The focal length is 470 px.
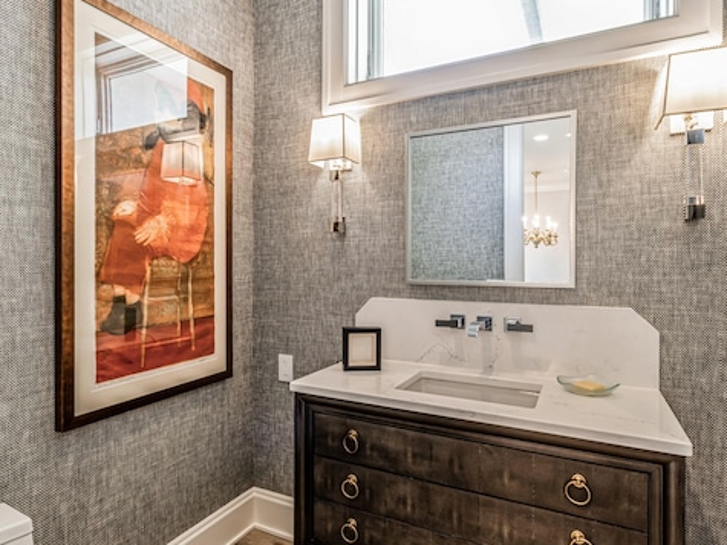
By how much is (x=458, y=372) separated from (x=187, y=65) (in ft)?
5.29

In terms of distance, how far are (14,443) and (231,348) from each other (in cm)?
93

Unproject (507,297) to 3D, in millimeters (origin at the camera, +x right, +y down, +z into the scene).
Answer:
(538, 97, 1826)

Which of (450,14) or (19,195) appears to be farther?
(450,14)

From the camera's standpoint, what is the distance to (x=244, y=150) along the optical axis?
224cm

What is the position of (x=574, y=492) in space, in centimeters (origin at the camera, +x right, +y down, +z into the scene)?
(55, 58, 127)

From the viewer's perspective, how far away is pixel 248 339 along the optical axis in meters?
2.27

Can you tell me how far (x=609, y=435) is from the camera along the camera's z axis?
1224 mm

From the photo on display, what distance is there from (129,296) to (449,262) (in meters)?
1.21

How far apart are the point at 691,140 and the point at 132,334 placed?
1922mm

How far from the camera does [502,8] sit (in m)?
1.96

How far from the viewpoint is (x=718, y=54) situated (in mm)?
1463

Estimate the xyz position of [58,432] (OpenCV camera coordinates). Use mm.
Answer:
(-954, 500, 1407)

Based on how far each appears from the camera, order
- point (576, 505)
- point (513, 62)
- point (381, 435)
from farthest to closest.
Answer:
point (513, 62), point (381, 435), point (576, 505)

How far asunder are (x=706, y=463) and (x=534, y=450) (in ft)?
2.25

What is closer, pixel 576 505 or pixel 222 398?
pixel 576 505

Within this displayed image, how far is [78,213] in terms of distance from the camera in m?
1.45

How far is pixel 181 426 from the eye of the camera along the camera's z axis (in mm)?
1870

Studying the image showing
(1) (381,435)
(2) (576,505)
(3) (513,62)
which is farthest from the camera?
(3) (513,62)

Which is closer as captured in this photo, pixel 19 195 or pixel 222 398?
pixel 19 195

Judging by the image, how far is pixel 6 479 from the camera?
1266mm

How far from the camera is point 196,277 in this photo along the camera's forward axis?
191 centimetres

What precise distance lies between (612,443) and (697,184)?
90 centimetres
